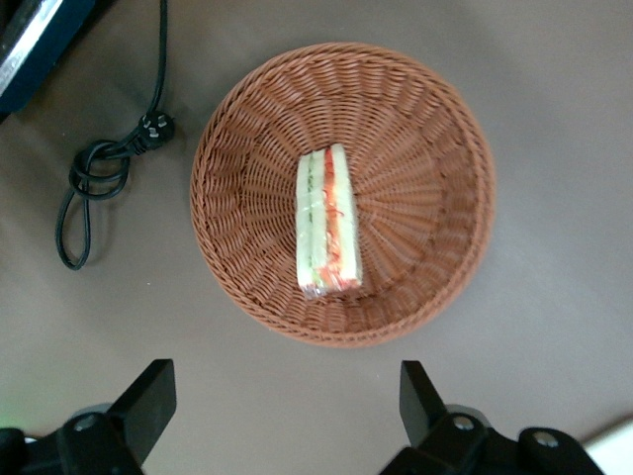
### What depth would a depth sensor at the camera report for the sandwich? Reply in plain English. Don't guess: give 'none' if it isn't shown.
About 0.335 m from the camera.

### Where in the image can you see the basket? Don't guess: give 'none' if it isn't shown.
(435, 128)

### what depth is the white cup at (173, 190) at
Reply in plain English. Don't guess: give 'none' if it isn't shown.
none

